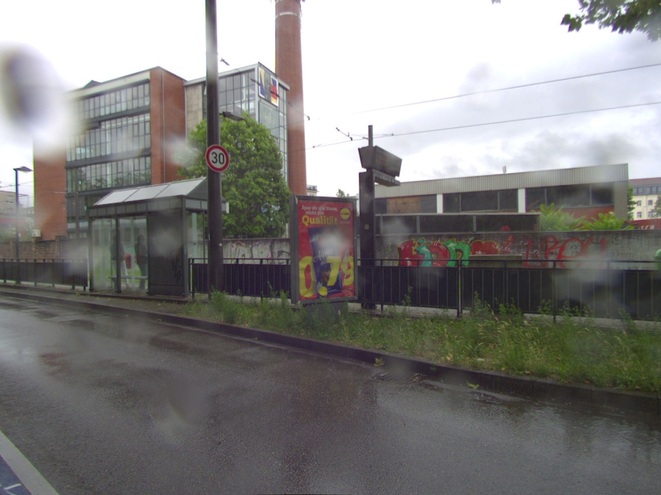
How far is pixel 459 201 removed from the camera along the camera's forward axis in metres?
23.0

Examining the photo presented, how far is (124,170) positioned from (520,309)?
1585 inches

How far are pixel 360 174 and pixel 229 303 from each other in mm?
3532

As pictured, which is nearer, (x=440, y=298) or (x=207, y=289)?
(x=440, y=298)

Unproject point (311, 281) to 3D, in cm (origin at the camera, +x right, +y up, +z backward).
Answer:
(-34, -57, -720)

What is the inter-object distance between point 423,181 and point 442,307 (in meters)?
17.2

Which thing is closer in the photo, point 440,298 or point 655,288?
point 655,288

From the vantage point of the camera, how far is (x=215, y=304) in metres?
8.48

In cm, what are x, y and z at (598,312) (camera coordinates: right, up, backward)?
(332, -78, -534)

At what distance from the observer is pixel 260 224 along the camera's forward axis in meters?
32.3

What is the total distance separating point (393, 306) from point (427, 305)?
65 centimetres

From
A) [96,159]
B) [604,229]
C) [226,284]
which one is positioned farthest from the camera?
[96,159]

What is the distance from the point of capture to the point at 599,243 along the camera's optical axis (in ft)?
51.9

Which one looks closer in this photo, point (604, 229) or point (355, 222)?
point (355, 222)

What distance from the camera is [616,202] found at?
20323mm

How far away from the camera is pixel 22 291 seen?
1447 cm

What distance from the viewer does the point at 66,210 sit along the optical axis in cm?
4190

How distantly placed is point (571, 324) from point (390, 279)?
2958 mm

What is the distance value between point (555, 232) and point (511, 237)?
1.55m

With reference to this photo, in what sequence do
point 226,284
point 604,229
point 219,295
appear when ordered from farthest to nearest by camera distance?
point 604,229, point 226,284, point 219,295

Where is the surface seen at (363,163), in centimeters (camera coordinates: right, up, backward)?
(65, 162, -828)

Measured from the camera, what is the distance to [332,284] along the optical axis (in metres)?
7.48

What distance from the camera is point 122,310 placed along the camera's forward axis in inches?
381
